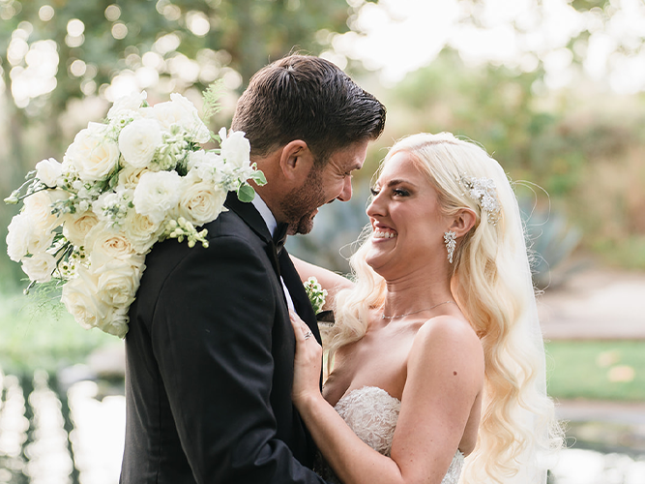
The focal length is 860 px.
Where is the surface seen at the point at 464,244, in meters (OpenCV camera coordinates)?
(0.45, 0.01, 2.69)

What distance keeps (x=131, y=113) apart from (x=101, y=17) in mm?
7961

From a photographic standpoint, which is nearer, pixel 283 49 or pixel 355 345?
pixel 355 345

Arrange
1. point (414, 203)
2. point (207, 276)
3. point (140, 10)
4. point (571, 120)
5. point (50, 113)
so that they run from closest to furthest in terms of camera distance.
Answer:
1. point (207, 276)
2. point (414, 203)
3. point (140, 10)
4. point (50, 113)
5. point (571, 120)

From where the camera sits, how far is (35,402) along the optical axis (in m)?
8.00

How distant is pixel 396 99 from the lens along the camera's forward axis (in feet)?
68.6

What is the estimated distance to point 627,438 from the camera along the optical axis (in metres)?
6.54

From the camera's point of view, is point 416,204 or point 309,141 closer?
point 309,141

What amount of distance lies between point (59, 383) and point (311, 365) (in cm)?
729

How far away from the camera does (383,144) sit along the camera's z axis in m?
17.2

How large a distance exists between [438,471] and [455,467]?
14.2 inches

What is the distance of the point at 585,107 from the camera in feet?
66.4

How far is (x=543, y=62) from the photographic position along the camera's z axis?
58.1ft

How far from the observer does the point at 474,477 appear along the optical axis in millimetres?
2844

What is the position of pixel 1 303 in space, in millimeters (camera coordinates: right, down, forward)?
(-4655, 891, 12309)

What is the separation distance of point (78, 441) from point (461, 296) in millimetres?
4940

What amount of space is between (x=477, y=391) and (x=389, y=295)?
54cm

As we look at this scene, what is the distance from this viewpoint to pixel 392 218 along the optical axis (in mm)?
2556

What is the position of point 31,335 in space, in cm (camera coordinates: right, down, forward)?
(-357, 115, 1043)

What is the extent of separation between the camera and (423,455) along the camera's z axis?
2157 mm

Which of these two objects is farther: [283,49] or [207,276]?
[283,49]

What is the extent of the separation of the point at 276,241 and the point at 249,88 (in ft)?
1.22

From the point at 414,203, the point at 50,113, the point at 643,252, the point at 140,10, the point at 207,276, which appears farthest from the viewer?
the point at 643,252
